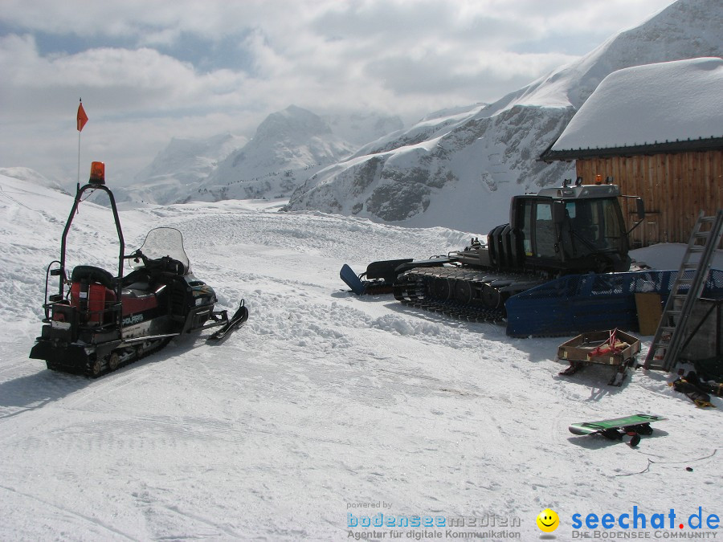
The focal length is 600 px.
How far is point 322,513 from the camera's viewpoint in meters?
3.86

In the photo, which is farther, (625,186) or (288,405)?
(625,186)

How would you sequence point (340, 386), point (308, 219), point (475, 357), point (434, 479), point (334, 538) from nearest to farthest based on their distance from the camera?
point (334, 538) < point (434, 479) < point (340, 386) < point (475, 357) < point (308, 219)

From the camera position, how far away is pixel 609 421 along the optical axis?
5.37 metres

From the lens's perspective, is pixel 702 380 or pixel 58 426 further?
pixel 702 380

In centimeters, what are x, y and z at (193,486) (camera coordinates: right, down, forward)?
(-118, 152, 419)

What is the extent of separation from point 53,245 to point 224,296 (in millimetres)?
6347

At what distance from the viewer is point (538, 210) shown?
10414 mm

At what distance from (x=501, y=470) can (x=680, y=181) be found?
37.0 feet

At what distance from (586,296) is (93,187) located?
699 cm

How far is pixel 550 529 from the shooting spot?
3705 millimetres

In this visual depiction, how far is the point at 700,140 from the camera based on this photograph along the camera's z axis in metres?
12.8

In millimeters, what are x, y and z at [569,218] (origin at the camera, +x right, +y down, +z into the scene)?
(3460, -867, 9891)

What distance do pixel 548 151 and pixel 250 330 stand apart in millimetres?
10365

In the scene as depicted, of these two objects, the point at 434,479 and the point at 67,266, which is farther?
the point at 67,266

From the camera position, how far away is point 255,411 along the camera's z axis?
226 inches

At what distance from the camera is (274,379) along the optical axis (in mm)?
6793

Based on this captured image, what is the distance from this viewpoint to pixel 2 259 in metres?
10.4

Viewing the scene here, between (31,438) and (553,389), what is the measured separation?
521cm

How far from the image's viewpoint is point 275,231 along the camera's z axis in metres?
23.1

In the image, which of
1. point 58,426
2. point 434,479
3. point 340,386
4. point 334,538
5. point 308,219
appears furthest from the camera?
point 308,219

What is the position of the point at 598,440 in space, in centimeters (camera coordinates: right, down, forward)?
(203, 145, 510)

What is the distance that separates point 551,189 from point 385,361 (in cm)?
463
